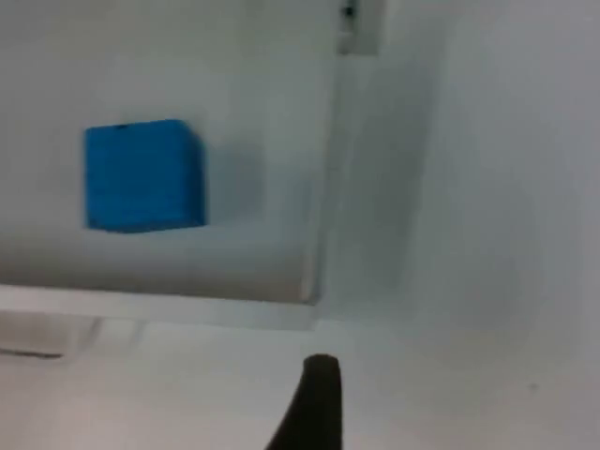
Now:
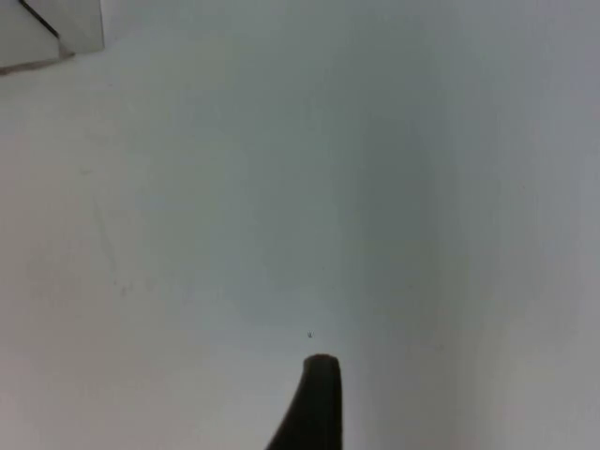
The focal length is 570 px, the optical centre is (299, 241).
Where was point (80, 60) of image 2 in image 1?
[355, 57]
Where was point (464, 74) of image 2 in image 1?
out of view
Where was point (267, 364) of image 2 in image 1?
[496, 408]
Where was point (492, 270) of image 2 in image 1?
out of view
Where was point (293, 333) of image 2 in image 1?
[531, 382]
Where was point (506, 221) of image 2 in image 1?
out of view
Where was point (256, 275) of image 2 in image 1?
[499, 312]
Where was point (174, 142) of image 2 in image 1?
[436, 158]
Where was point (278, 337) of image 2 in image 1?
[513, 382]
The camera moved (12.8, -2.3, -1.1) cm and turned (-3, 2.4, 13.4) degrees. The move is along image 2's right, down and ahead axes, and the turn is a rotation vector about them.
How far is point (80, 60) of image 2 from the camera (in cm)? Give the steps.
Match in image 1: (355, 57)
Lens distortion: small
Corrected for the turn = (355, 57) rotated by (3, -2.4, -13.4) degrees = (284, 19)
Parallax in x = 284 - 80 = 204 px
Pixels from centre = 284 - 299 = -15 px
Depth = (focal length * move right - pixels from centre * move ahead) / parallax = (570 * 12.8 - (-15) * (-1.1)) / 204 = (7296 - 16.5) / 204 = 7279.5 / 204 = 35.7 cm
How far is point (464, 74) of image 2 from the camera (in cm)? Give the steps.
Match in image 1: out of view, so can't triangulate
Depth by eye ~ 34.0 cm
